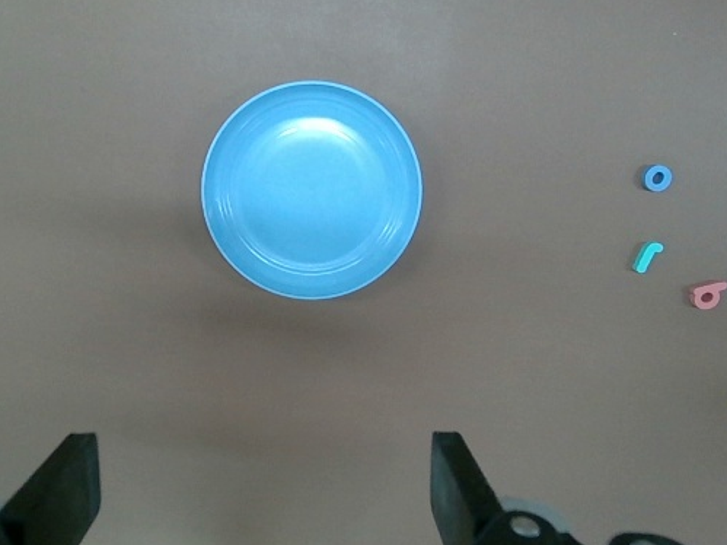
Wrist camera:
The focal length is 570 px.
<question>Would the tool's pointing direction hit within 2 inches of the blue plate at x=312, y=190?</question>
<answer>no</answer>
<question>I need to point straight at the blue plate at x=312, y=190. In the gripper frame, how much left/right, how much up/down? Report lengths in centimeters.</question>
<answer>right 2.0; up 6.8</answer>
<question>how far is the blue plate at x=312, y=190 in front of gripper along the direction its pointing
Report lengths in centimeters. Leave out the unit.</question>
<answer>36.6</answer>
